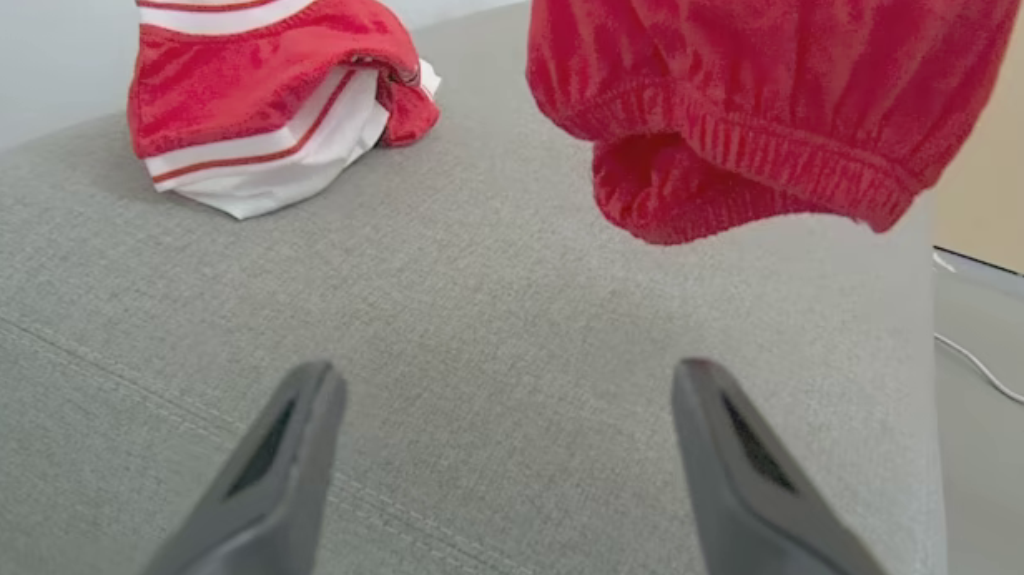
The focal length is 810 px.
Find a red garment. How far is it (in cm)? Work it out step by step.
Pixel: (245, 47)
Opposite edges: (134, 79), (410, 38)
Apparent span = √((410 - 134)² + (79 - 38)²) = 279 px
Actual span ≈ 13.8 cm
Depth = focal length × actual span / apparent span = 810 × 13.8 / 279 = 40.1 cm
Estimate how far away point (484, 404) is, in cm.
33.0
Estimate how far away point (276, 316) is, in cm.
35.5
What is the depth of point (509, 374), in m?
0.343
